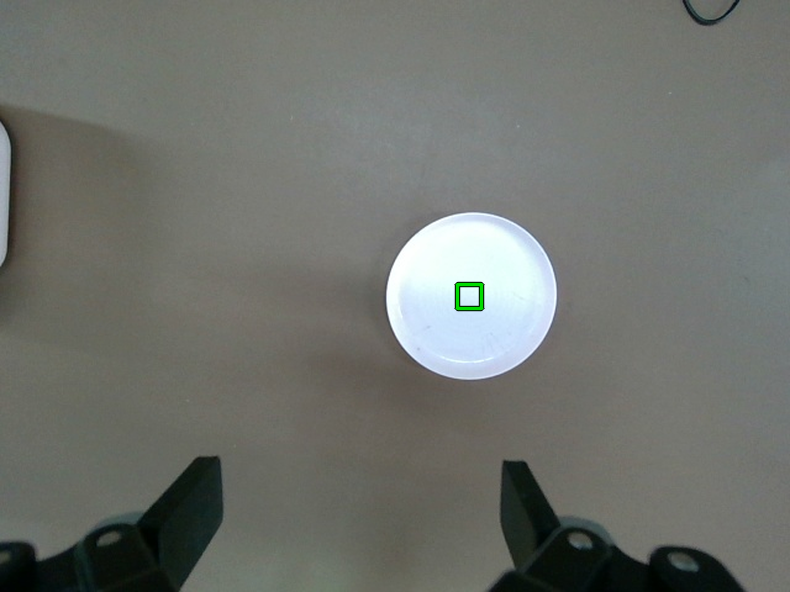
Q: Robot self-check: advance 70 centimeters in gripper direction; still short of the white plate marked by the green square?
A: nope
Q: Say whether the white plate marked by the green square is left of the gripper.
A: nope
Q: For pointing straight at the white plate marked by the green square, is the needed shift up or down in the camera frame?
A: up
